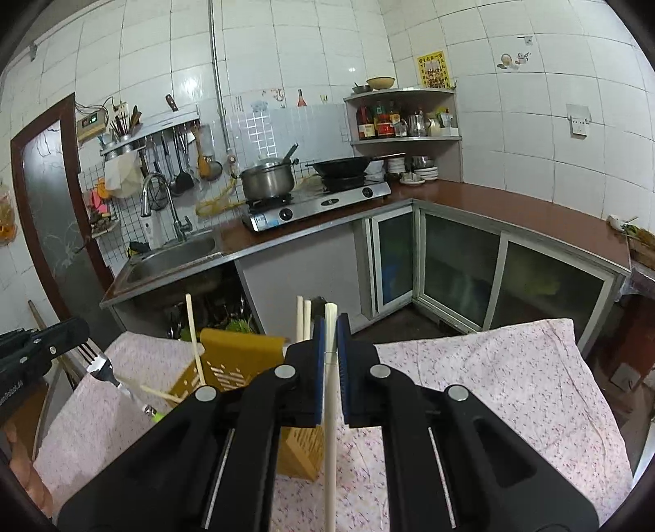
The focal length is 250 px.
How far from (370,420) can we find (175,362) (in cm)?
50.2

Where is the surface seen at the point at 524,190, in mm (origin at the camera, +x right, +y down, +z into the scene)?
(1145, -407, 1096)

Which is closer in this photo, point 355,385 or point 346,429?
point 355,385

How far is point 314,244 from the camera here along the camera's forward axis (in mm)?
1142

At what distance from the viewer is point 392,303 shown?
1.437 metres

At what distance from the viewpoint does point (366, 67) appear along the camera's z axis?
1.449 m

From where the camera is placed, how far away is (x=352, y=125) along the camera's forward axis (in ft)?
5.133

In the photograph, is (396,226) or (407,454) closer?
(407,454)

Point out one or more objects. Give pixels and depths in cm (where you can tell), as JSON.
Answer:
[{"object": "fork", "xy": [98, 364]}, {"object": "floral cloth", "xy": [491, 389], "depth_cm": 27.3}]

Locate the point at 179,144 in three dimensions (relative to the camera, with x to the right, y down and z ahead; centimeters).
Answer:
(-78.4, -61.7, 107.2)

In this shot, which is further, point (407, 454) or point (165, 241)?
point (165, 241)

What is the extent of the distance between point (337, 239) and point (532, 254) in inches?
34.29

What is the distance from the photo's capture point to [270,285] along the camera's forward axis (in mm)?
1089

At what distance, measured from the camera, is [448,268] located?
123.1cm

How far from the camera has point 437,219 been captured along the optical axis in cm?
117.0

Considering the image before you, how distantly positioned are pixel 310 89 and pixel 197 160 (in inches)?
33.02

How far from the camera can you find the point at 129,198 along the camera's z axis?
1070 mm

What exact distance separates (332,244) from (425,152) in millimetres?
1100
